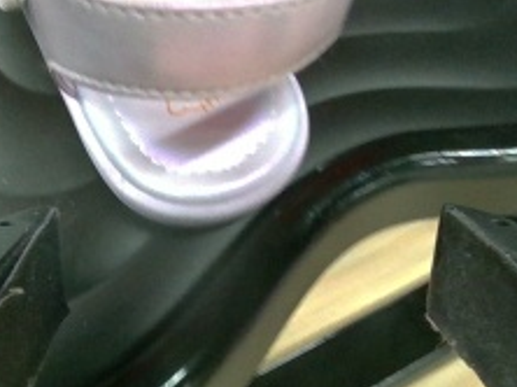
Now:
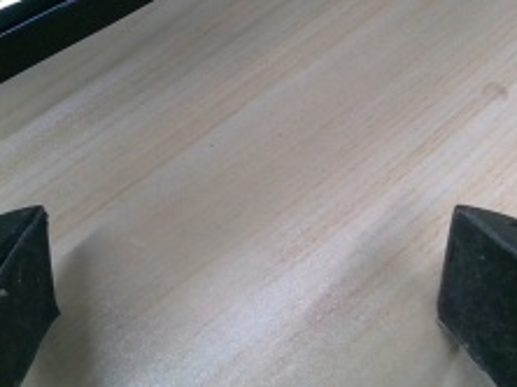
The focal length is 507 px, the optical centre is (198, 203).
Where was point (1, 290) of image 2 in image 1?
on the gripper
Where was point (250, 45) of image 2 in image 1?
out of view
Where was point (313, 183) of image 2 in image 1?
out of view
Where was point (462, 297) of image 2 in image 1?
on the gripper
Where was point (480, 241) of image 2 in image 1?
on the gripper
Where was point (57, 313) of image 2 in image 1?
on the gripper
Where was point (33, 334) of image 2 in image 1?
on the gripper
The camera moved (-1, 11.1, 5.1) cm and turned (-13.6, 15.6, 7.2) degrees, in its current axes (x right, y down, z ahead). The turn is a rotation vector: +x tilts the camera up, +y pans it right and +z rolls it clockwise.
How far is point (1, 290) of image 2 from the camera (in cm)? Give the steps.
Match in image 1: it moves with the camera, so can't triangulate
Depth by eye ≈ 7.2 cm
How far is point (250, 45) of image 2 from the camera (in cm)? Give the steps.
Match in image 1: out of view, so can't triangulate
Depth by eye ≈ 13.8 cm
